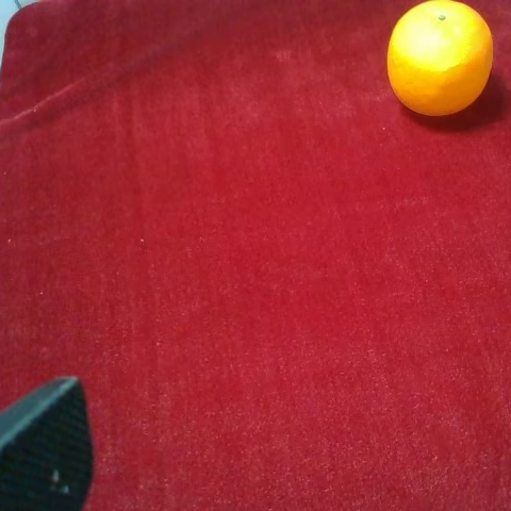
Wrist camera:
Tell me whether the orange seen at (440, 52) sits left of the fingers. No.
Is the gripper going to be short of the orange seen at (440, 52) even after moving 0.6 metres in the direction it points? No.
